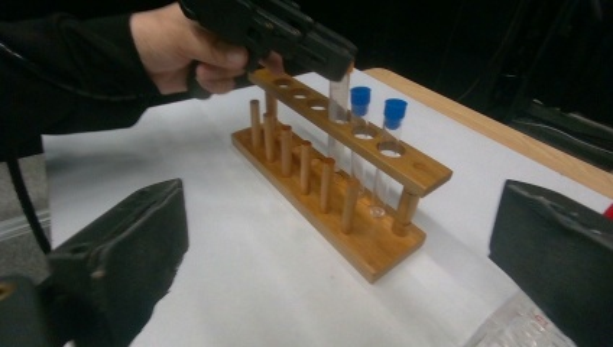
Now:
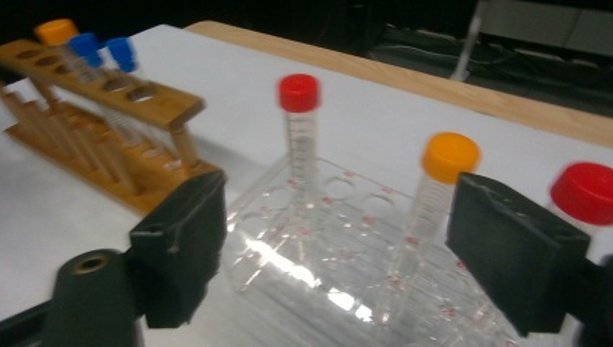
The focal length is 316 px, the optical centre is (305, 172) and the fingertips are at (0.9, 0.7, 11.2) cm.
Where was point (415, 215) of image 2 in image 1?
out of view
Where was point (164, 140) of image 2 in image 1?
[380, 190]
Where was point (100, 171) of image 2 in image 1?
[312, 197]
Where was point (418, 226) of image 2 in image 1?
out of view
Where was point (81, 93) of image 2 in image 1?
[323, 127]
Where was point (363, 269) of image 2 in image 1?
out of view
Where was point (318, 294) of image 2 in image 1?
out of view
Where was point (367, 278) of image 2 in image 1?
out of view
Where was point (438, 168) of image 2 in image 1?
out of view
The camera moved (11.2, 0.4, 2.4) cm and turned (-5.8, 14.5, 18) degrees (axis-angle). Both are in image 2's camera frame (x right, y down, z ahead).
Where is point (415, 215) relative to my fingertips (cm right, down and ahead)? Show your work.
Match in image 1: out of view, so can't triangulate
Estimated depth ≈ 15.0 cm
Right of the camera = (x - centre x) * depth / focal length = (415 - 305) * 15.0 / 316 = 5.2 cm
Down from the camera = (y - centre y) * depth / focal length = (215 - 172) * 15.0 / 316 = 2.0 cm
From the fingertips = (right, down, depth) - fingertips = (5.2, 2.0, 15.0) - (0.9, 0.7, 11.2) = (4.3, 1.3, 3.8) cm
Between the fingers? no
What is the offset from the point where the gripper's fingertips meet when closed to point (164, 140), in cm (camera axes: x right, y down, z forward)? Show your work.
Match in image 1: (380, 190)
Lens distortion: small
Corrected for the turn = (380, 190) rotated by (5.8, -14.5, -18) degrees = (297, 147)
Shift in x = 297 - 164 = 133 px
Pixels from centre = 297 - 305 = -8 px
Depth = (focal length * move right - pixels from centre * move ahead) / shift = (316 * 11.2 - (-8) * 2.4) / 133 = (3539.2 - (-19.2)) / 133 = 3558.4 / 133 = 26.8 cm
Right of the camera = (x - centre x) * depth / focal length = (164 - 305) * 26.8 / 316 = -12.0 cm
Down from the camera = (y - centre y) * depth / focal length = (140 - 172) * 26.8 / 316 = -2.7 cm
From the fingertips = (right, down, depth) - fingertips = (-12.0, -2.7, 26.8) - (0.9, 0.7, 11.2) = (-12.9, -3.4, 15.6) cm
Between the fingers? no
